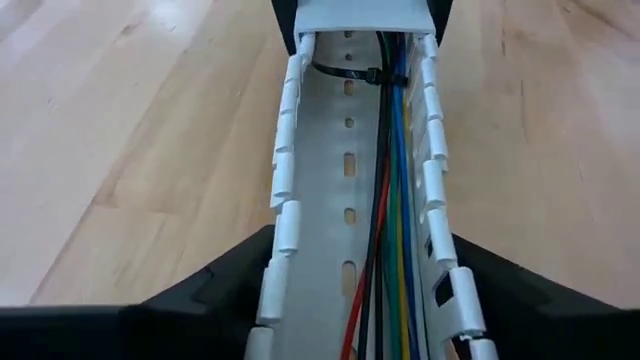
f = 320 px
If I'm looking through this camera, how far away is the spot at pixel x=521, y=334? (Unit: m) About 0.061 metres
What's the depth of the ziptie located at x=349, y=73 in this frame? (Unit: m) About 0.150 metres
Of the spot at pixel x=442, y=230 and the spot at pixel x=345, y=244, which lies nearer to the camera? The spot at pixel x=442, y=230
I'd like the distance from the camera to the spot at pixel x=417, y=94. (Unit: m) About 0.116 metres
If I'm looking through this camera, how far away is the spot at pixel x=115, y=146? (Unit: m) About 0.157 metres
